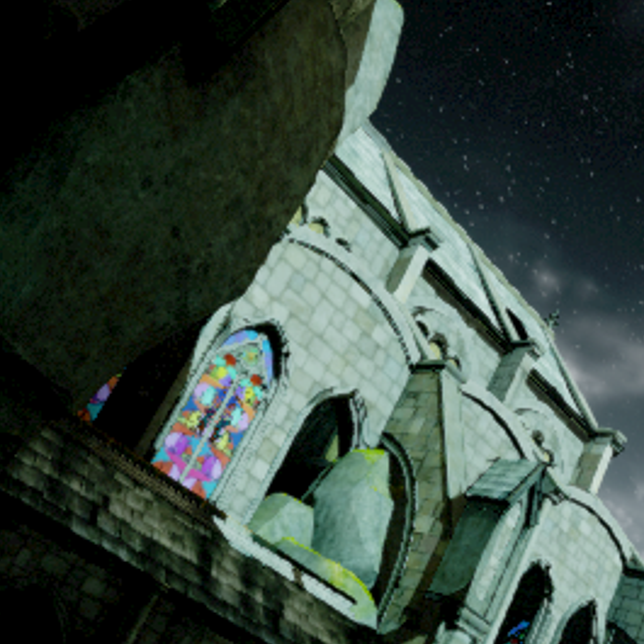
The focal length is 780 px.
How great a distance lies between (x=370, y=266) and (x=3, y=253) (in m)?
17.7

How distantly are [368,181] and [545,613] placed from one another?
14.7 m

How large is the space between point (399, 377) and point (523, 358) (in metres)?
8.40

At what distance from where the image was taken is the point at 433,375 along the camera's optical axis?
1983 cm

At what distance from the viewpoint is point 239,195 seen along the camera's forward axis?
31.9ft

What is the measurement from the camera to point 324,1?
10.6 m

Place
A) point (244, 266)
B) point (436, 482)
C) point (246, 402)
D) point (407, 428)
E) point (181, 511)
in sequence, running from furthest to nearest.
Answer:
point (246, 402), point (407, 428), point (436, 482), point (181, 511), point (244, 266)

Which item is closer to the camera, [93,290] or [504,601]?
[93,290]

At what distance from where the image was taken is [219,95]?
29.1 feet

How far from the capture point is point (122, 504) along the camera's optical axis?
11987mm

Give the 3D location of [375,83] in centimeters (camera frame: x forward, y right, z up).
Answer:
(1518, 91, 426)

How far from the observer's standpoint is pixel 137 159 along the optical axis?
27.1ft

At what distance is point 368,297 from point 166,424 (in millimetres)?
6352

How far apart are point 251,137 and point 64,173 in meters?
2.58

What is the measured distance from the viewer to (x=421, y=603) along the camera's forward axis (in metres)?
15.3

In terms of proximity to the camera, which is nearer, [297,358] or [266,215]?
[266,215]

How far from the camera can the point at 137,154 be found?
27.0 ft

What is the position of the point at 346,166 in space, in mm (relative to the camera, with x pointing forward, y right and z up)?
(23800, 624, 4417)

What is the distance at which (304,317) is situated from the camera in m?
18.6

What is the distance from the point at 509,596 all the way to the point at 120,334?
642 inches

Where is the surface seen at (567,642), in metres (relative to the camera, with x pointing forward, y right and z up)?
(25.49, 8.19, -10.75)

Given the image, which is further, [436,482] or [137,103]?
[436,482]

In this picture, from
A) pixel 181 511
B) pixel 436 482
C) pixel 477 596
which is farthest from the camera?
pixel 436 482
